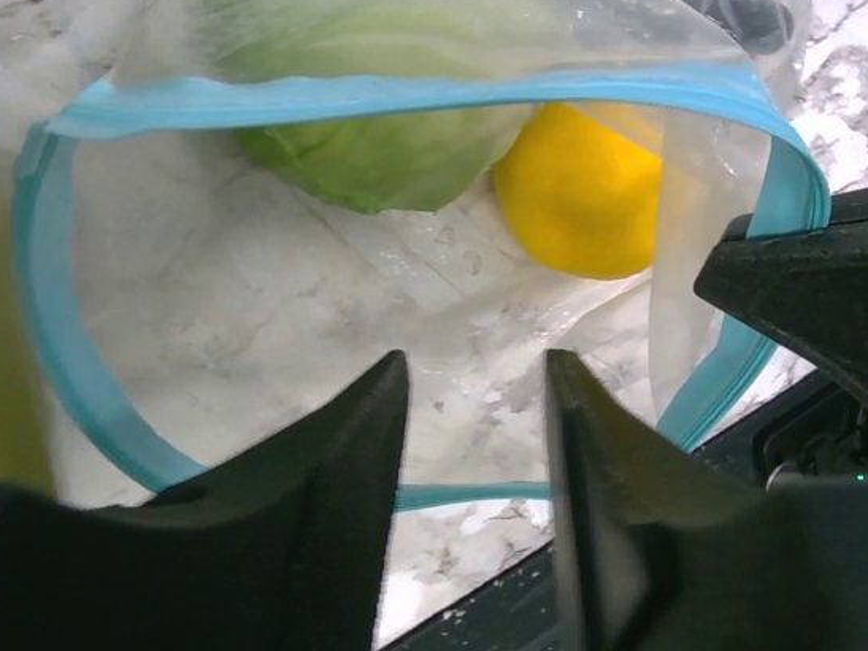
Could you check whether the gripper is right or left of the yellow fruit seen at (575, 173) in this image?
left
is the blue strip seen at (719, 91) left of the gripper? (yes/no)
no
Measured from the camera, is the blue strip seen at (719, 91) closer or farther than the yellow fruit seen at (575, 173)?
closer
